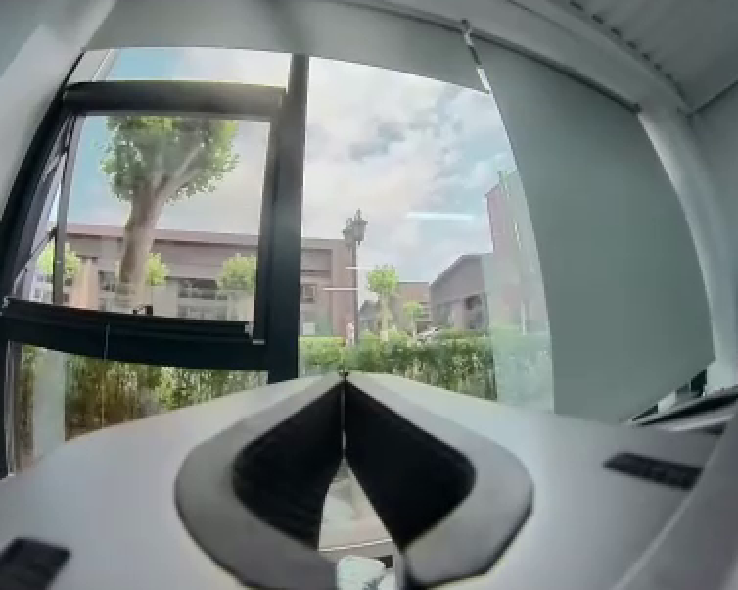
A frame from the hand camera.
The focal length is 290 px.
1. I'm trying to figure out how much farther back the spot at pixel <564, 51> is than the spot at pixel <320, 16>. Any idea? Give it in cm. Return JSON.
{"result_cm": 37.8}
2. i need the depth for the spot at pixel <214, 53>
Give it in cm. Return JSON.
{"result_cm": 81.3}
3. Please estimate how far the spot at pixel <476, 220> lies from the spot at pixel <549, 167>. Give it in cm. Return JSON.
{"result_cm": 48.8}
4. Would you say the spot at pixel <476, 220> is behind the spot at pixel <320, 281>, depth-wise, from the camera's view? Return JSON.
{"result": true}
